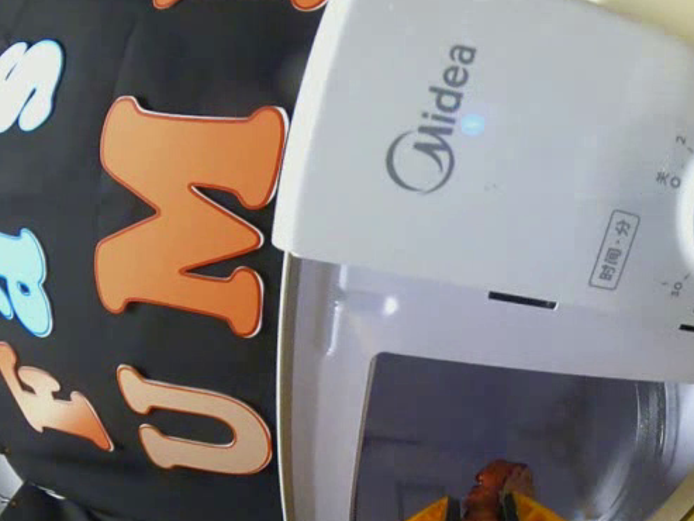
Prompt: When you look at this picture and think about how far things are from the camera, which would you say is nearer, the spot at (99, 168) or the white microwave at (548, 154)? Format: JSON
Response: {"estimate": "white microwave at (548, 154)"}

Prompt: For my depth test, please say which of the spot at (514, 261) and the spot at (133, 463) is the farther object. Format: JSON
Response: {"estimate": "spot at (133, 463)"}

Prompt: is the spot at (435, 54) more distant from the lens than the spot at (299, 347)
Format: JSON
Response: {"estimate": false}

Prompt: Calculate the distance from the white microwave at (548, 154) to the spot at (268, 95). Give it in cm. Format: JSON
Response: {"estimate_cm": 55.0}

